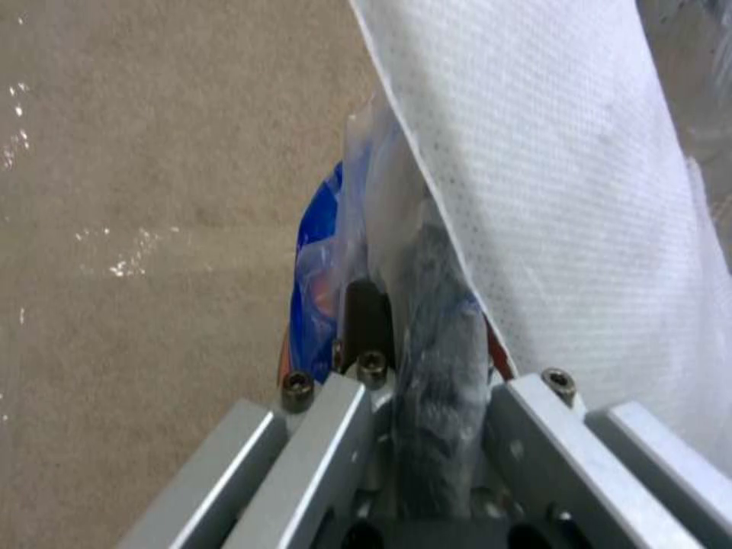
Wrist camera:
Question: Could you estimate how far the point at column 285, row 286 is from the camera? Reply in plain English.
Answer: The point at column 285, row 286 sits 46.1 centimetres from the camera.

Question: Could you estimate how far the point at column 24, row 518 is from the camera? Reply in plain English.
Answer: The point at column 24, row 518 sits 31.5 centimetres from the camera.

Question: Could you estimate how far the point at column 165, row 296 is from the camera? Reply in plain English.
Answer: The point at column 165, row 296 sits 40.5 centimetres from the camera.

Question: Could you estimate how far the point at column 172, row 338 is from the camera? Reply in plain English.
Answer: The point at column 172, row 338 sits 39.7 centimetres from the camera.

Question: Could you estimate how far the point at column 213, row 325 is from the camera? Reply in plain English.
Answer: The point at column 213, row 325 sits 41.7 centimetres from the camera.

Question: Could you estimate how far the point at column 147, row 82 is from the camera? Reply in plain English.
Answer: The point at column 147, row 82 sits 46.9 centimetres from the camera.

